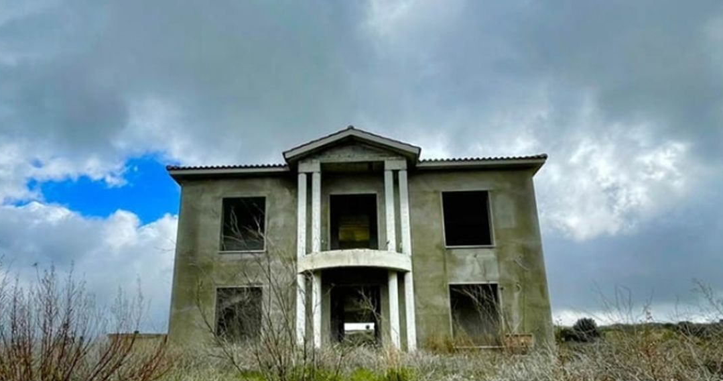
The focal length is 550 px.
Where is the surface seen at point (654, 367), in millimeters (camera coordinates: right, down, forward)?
(2794, 1705, 5327)

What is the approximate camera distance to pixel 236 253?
49.6 ft

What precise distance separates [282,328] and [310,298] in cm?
676

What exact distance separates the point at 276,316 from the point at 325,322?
12.2 ft

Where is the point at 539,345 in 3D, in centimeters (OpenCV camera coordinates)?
(423, 372, 1315)

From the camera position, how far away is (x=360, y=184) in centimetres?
1682

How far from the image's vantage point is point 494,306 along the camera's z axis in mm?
15312

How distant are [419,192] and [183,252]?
717 cm

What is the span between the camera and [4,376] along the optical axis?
15.9 ft

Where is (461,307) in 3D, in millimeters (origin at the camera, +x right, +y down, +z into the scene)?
(3057, 3653, 16950)

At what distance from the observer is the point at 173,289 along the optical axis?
15306mm

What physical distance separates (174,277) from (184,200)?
234 centimetres

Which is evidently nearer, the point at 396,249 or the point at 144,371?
the point at 144,371

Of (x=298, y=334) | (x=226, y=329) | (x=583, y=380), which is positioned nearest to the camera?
(x=583, y=380)

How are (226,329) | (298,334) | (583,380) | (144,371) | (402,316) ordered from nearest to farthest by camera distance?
(583,380) < (144,371) < (298,334) < (226,329) < (402,316)

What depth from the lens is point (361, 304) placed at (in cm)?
1606

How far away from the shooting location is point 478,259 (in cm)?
1554

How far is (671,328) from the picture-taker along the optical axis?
845 centimetres

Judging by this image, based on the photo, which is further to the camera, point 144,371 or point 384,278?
point 384,278

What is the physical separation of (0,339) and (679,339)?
27.3 feet

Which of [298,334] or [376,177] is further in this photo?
[376,177]

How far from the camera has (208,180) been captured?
16535 mm

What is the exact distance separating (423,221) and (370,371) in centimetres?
805
